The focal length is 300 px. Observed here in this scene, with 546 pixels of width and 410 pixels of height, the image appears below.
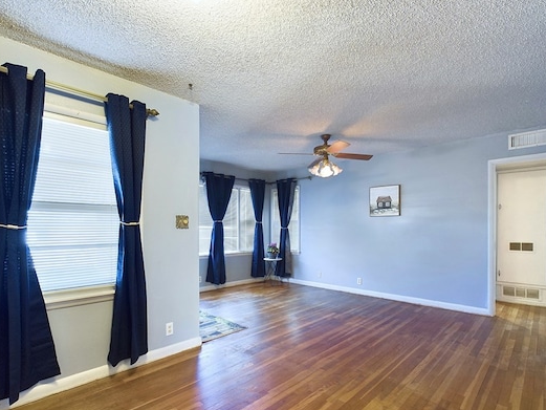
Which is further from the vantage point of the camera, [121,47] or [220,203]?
[220,203]

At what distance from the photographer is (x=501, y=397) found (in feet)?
7.25

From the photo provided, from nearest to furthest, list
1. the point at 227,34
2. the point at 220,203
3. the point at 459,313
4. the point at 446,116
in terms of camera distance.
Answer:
the point at 227,34 → the point at 446,116 → the point at 459,313 → the point at 220,203

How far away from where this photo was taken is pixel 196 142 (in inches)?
125

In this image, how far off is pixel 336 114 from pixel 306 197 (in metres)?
3.17

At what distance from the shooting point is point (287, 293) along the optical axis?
5632 millimetres

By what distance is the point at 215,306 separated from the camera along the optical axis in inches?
184

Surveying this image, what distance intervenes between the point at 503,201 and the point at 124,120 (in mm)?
5878

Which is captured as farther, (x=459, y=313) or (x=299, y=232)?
(x=299, y=232)

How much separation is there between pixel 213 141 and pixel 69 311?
117 inches

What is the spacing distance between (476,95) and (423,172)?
6.74ft

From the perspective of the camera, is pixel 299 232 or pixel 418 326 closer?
pixel 418 326

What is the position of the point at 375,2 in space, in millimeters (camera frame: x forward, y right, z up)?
(1758, 588, 1156)

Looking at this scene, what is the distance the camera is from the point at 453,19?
1895 mm

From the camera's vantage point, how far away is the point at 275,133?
420 cm

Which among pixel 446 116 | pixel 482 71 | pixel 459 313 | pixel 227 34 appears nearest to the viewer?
pixel 227 34

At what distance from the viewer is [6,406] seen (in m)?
2.02

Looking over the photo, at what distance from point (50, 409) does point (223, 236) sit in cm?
421

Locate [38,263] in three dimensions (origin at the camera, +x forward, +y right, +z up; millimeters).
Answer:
(2230, -1764, -443)

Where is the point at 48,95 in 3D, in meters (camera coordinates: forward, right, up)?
(2.31, -1.72, 0.83)

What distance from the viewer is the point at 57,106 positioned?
2330mm

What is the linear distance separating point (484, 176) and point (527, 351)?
92.0 inches

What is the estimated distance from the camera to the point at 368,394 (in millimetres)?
2257
